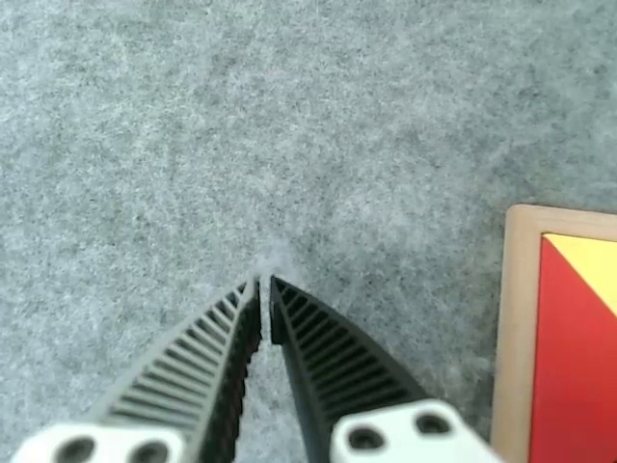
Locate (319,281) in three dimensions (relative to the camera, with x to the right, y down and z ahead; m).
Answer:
(0.005, 0.019, 0.170)

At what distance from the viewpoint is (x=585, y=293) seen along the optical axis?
15.3 cm

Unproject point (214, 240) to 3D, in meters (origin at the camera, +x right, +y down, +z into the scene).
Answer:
(-0.038, 0.003, 0.177)

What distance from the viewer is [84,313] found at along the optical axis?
0.175 meters

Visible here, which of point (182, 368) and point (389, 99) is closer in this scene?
point (182, 368)

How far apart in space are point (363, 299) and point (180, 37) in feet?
0.466

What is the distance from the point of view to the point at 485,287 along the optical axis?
165 mm

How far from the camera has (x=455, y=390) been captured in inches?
6.20

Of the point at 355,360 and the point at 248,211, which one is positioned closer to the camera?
the point at 355,360

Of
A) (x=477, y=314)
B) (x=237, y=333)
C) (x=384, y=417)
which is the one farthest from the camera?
(x=477, y=314)

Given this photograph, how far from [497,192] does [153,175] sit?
0.462 ft

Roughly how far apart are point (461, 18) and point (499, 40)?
0.75 inches

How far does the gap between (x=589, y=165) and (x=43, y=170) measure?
225 millimetres

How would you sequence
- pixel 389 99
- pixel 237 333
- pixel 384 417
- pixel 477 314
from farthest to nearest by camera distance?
pixel 389 99 → pixel 477 314 → pixel 237 333 → pixel 384 417

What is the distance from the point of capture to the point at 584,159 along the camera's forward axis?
172mm

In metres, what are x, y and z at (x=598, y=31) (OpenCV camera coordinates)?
(0.123, -0.086, 0.183)

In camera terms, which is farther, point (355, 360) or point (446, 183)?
point (446, 183)

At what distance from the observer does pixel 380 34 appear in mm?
190

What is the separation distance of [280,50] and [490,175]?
0.104m

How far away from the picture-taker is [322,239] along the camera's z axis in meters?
0.173

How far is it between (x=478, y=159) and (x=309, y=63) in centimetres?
8.2

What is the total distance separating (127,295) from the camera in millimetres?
175

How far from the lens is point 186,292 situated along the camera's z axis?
0.570 ft
